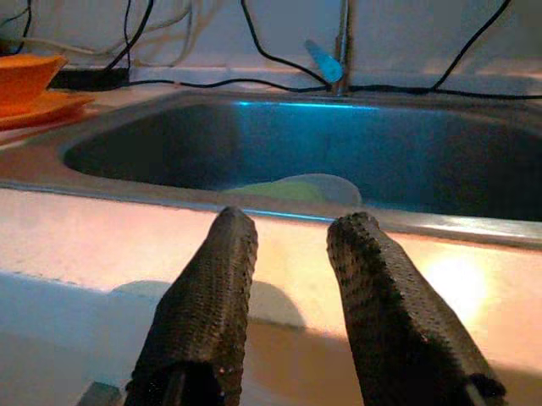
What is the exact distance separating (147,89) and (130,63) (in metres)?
0.099

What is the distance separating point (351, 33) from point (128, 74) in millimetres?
414

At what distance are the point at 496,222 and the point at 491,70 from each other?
471 millimetres

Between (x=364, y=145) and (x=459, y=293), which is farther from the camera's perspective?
(x=364, y=145)

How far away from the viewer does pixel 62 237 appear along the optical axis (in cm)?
15.9

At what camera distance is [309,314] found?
0.351ft

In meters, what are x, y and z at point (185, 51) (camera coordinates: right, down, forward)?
(-0.160, -0.273, 0.627)

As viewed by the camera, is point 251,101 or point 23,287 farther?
point 251,101

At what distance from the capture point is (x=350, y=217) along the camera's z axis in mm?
98

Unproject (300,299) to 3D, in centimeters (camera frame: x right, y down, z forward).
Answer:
(0.9, 3.3, 11.3)

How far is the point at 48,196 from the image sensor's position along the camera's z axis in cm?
19.5

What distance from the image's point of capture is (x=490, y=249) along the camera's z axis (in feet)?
0.465

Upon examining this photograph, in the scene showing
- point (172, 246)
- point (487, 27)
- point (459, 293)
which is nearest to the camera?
point (459, 293)

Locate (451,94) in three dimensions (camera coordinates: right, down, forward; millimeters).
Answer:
(280, -165, 532)

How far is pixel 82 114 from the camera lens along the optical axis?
0.412 meters

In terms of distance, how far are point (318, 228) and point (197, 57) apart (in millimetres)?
568

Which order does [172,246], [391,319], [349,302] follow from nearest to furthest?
[391,319] → [349,302] → [172,246]

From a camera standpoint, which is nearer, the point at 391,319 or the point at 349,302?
the point at 391,319

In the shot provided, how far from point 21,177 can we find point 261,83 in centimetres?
45.1

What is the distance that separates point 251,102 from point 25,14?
0.516 meters

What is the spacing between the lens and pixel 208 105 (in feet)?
1.738

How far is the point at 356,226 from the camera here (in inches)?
3.63

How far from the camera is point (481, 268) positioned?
5.17 inches
